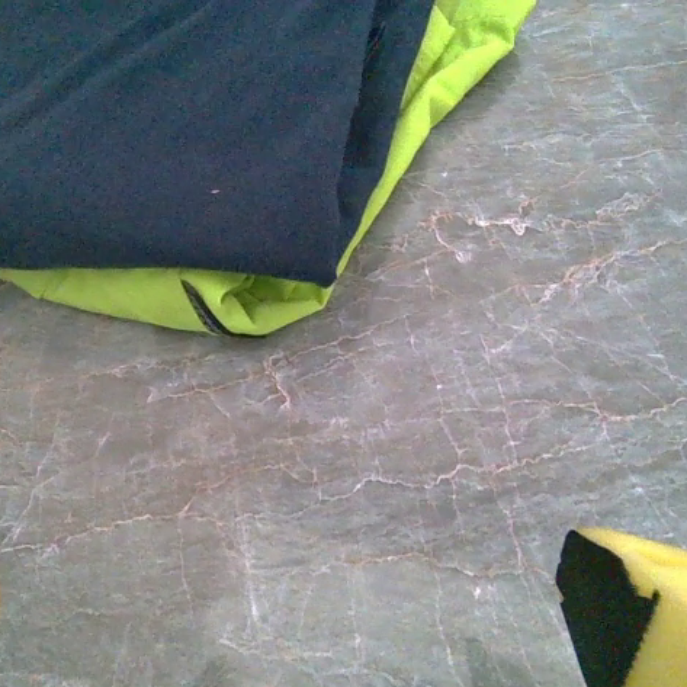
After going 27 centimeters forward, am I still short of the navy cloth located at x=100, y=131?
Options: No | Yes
No
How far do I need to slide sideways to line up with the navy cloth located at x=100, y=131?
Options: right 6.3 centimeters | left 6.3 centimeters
left 6.3 centimeters
